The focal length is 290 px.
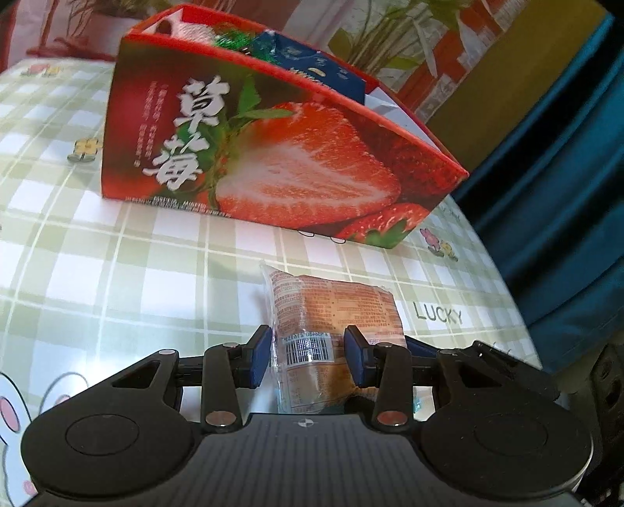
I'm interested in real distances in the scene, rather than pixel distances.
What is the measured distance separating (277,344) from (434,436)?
0.340ft

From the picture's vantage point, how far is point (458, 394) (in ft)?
0.203

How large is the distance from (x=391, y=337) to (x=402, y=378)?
0.331 ft

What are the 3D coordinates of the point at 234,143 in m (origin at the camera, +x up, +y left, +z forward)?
(0.076, 0.047, 0.175)

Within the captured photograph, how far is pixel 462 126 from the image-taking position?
623 millimetres

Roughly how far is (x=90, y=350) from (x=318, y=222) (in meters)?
0.209

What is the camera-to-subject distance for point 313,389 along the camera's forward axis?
0.132m

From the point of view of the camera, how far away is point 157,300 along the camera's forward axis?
162 mm

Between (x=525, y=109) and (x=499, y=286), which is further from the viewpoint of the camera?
(x=525, y=109)

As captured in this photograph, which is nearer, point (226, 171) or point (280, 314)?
point (280, 314)

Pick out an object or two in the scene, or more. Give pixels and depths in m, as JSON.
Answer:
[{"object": "strawberry box", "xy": [273, 156], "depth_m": 0.191}, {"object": "checked bench", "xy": [117, 273], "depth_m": 0.156}, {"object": "wrapped bread packet", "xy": [332, 335], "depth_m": 0.149}]

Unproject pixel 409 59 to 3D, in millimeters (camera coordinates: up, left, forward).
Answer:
(428, -222, 480)

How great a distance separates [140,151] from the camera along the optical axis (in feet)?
0.523

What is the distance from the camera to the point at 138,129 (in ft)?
0.480

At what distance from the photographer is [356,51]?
0.468m

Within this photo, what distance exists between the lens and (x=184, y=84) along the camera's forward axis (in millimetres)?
133

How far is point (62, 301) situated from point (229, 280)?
0.386ft

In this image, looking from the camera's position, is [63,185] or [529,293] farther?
[529,293]
